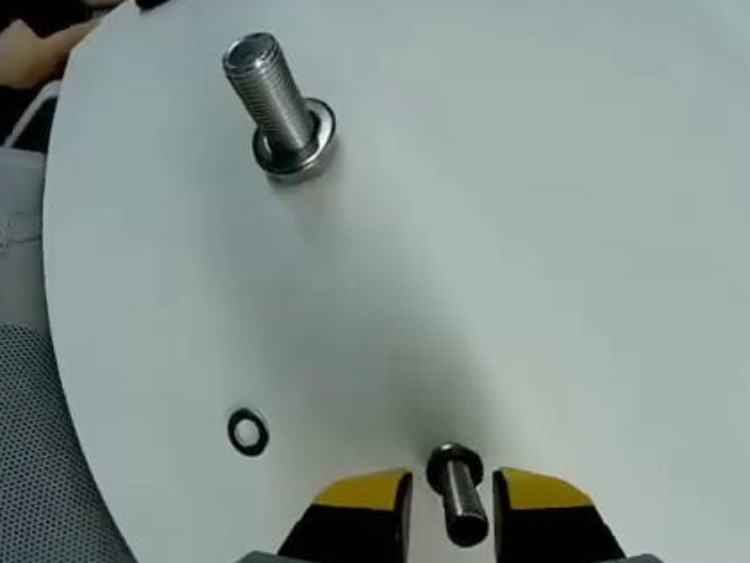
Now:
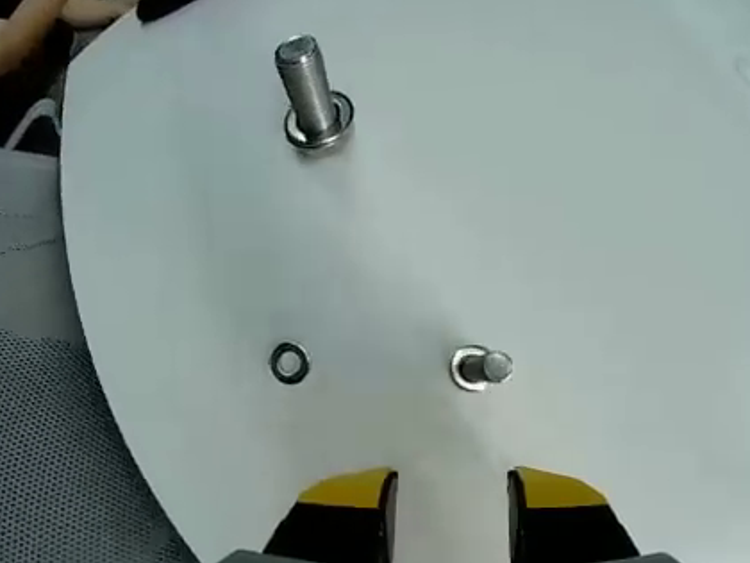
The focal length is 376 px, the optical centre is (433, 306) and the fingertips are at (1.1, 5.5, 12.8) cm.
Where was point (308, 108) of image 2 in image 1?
[275, 123]
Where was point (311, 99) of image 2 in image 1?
[277, 112]
